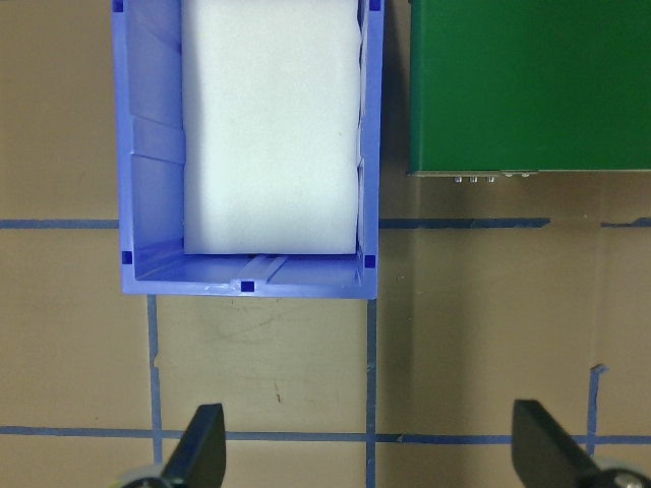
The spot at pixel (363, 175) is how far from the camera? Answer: 37.0 centimetres.
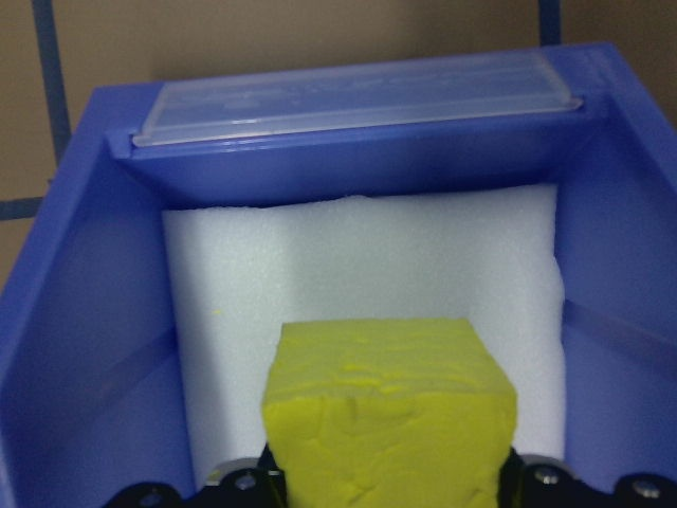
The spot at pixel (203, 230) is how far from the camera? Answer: 21.4 centimetres.
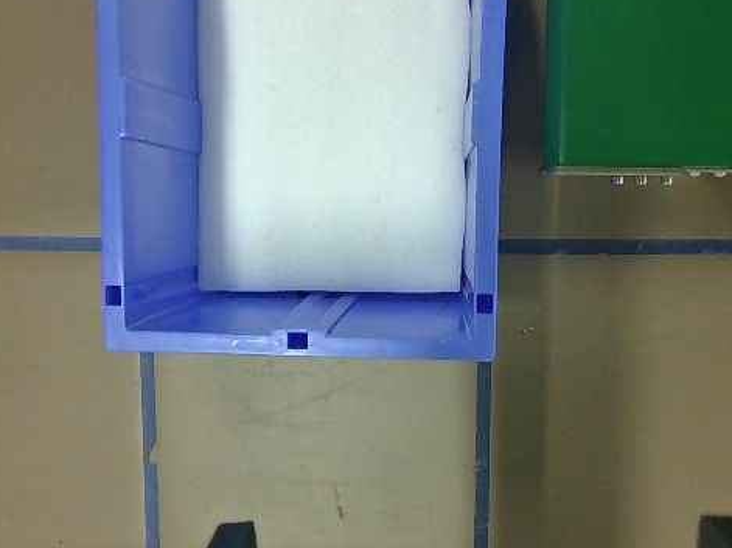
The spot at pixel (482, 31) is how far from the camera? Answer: 34.7 centimetres.
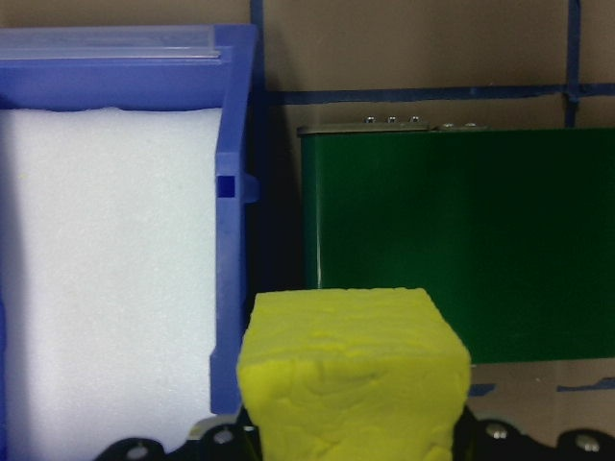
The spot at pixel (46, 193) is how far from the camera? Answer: 30.8 centimetres.
